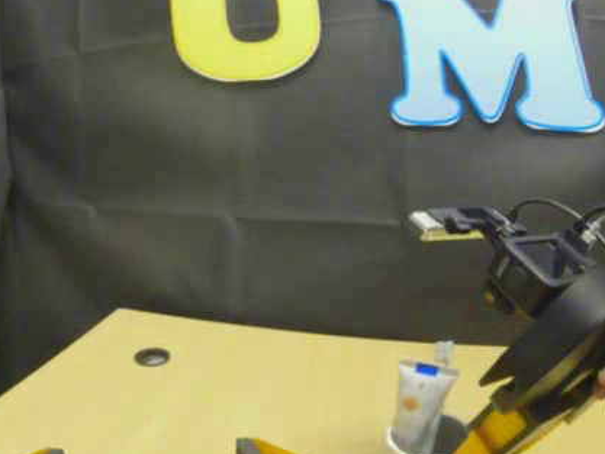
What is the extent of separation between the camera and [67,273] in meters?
0.967

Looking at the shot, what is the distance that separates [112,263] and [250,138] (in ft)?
1.401

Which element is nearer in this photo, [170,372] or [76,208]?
[170,372]

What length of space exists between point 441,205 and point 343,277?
0.234m

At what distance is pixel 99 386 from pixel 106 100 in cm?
70.2

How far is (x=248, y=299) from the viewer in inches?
34.88

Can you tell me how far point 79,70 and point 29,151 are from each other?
0.862ft

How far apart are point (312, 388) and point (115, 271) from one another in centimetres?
55.2

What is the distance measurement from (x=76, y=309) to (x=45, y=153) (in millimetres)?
439

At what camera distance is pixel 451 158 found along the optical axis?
0.805 metres

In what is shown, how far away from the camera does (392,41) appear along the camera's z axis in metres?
0.812

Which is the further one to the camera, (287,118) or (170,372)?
(287,118)

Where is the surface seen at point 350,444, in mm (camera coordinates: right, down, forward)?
(75, 283, 495)

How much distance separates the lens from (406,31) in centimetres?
79.6

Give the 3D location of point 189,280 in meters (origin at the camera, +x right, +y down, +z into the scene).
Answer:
(-0.223, 0.122, 0.901)

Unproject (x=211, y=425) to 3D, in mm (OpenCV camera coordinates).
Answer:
(-95, 272, 508)

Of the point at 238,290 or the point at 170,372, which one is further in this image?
the point at 238,290

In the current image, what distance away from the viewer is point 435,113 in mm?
799

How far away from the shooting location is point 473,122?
2.570ft

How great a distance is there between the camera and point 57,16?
37.17 inches

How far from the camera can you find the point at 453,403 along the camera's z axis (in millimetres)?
599
